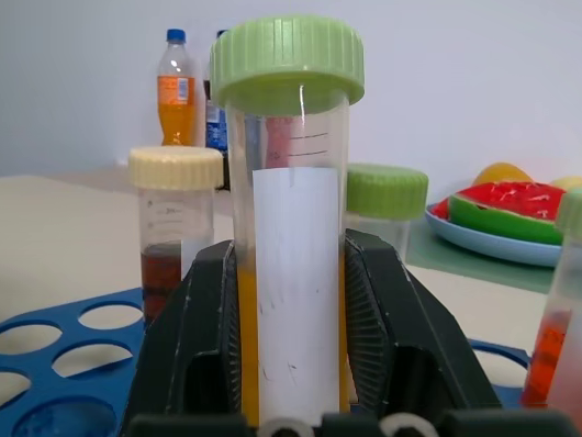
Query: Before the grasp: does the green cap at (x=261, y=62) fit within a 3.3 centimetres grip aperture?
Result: yes
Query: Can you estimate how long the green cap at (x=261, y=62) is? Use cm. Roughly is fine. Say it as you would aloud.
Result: three centimetres
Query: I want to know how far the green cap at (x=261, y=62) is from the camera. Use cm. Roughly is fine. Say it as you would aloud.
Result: eight centimetres
